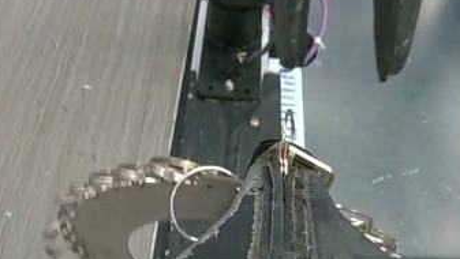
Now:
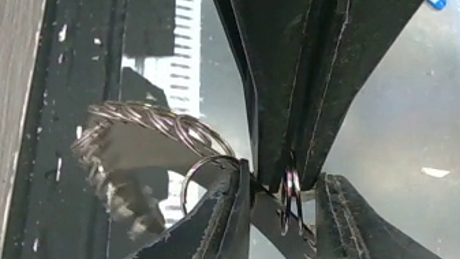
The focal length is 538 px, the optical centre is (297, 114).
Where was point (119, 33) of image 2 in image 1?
[233, 162]
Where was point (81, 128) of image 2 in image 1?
hidden
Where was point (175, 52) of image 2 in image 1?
hidden
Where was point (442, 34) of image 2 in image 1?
out of view
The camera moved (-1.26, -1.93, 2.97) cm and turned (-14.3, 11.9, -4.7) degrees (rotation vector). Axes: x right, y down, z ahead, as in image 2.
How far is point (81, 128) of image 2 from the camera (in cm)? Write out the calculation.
Same point in image 1: hidden, so can't triangulate
Estimated depth ~ 42.8 cm
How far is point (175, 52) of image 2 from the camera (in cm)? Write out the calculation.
Same point in image 1: hidden, so can't triangulate
Estimated depth ~ 48.9 cm
